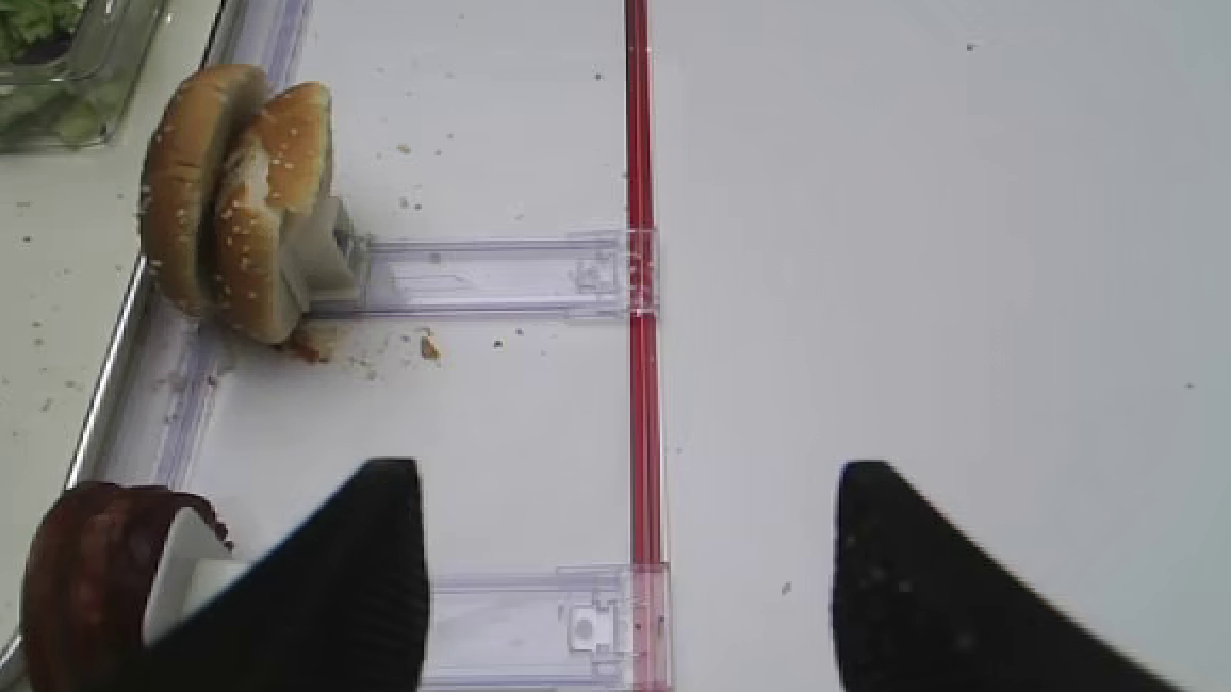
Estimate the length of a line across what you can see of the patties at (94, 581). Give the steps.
Physical span ≈ 3.7 cm
Endpoints: (37, 533), (141, 621)
Span in pixels = √((141 − 37)² + (621 − 533)²) = 136 px
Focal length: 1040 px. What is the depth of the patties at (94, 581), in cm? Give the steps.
Distance = focal length × physical span / span in pixels = 1040 × 3.7 / 136 = 28.3 cm
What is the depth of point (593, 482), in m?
0.356
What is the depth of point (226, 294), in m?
0.341
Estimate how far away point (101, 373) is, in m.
0.358
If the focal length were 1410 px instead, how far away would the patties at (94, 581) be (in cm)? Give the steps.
Distance = focal length × physical span / span in pixels = 1410 × 3.7 / 136 = 38.4 cm
